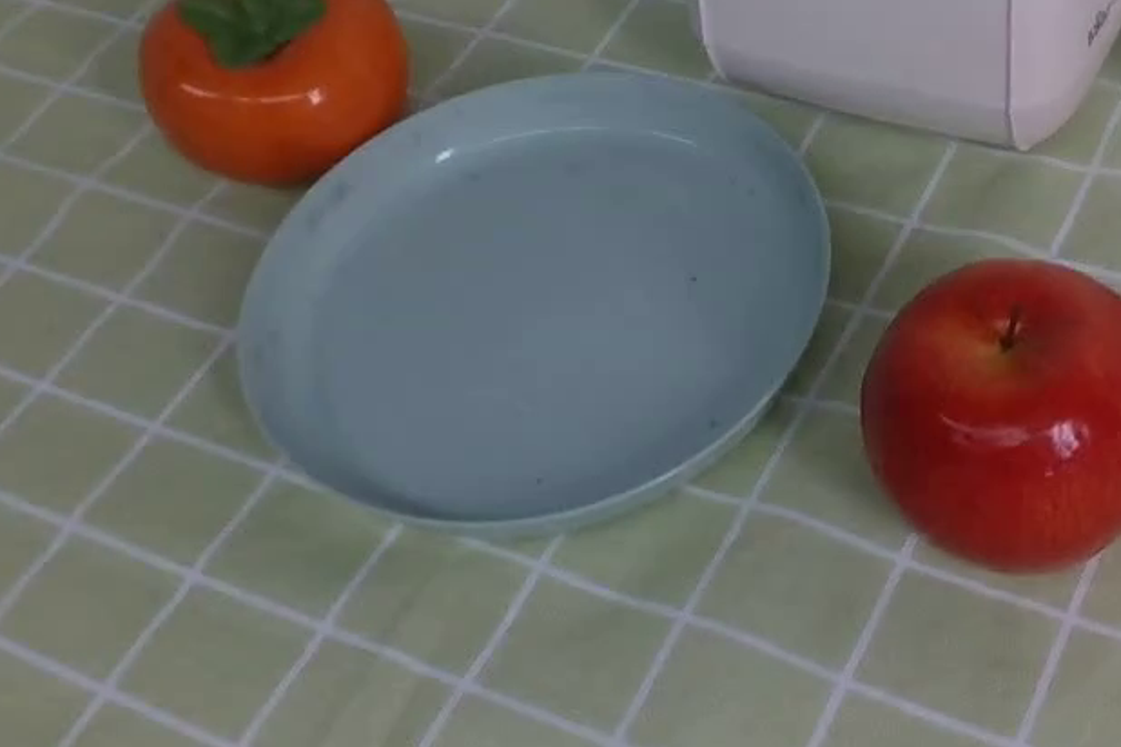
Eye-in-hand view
Measured across, the plate comes to 0.187 m.
